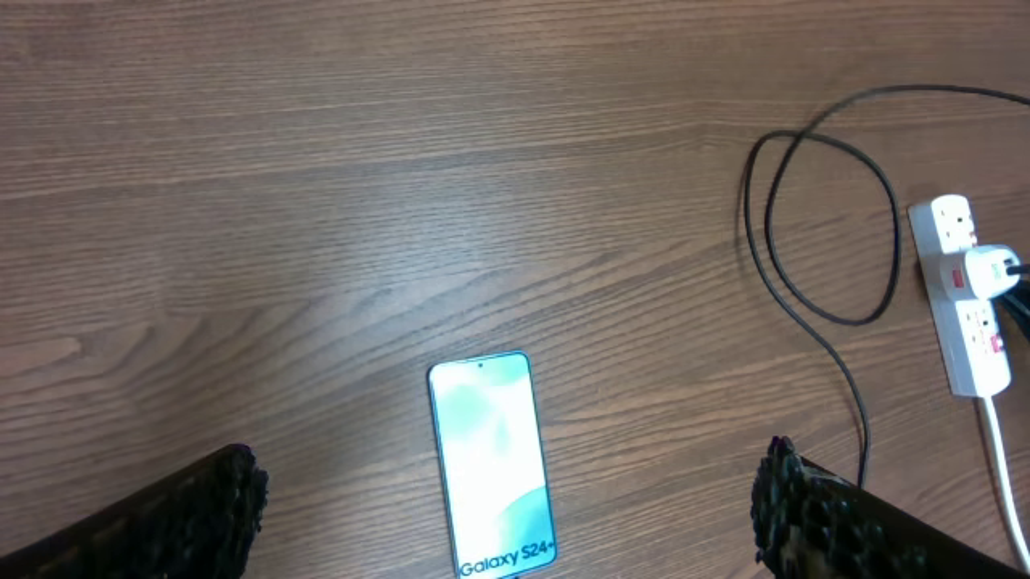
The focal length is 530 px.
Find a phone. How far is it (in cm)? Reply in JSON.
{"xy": [480, 386], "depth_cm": 37.9}
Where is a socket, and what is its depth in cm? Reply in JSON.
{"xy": [939, 217], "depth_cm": 52.5}
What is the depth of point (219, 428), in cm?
33.3
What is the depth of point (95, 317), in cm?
31.8
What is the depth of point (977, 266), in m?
0.494
